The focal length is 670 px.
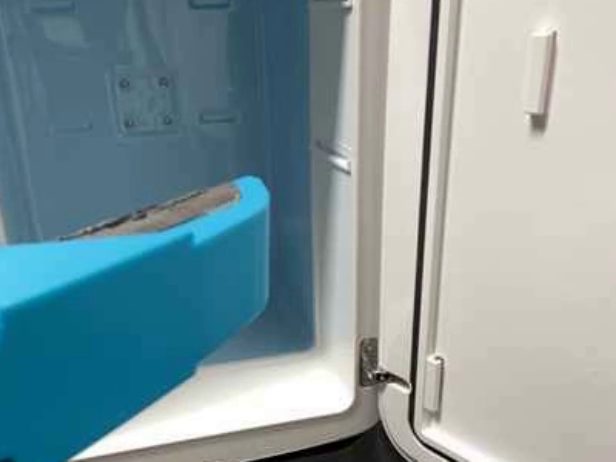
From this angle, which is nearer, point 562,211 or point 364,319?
point 562,211

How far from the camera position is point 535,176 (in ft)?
1.04

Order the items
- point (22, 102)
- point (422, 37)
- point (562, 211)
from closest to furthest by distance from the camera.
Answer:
point (562, 211) → point (422, 37) → point (22, 102)

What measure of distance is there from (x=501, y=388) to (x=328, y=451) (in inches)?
5.21

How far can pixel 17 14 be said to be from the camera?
494 mm

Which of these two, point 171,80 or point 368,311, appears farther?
point 171,80

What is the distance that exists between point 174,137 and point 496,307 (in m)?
0.31

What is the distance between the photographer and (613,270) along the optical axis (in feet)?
0.97

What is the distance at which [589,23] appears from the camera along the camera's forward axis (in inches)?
11.27

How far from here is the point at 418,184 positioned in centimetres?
36.4

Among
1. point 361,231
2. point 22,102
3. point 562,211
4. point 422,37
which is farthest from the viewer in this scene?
point 22,102

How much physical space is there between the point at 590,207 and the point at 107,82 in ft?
1.23

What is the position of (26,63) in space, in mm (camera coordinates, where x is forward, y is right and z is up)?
(506, -209, 123)

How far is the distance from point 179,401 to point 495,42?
298 mm

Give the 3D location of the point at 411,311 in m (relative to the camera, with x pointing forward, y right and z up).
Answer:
(0.386, 0.060, -0.047)

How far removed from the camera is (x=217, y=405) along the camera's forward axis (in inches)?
17.47

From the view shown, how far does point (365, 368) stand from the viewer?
42.6 centimetres

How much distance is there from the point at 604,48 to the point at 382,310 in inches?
7.38

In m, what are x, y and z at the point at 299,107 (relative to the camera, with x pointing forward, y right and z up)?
(0.475, -0.006, 0.086)

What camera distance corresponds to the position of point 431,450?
39.8 cm

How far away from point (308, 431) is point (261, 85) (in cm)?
27.7

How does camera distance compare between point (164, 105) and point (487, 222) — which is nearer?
point (487, 222)

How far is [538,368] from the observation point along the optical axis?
0.34 m
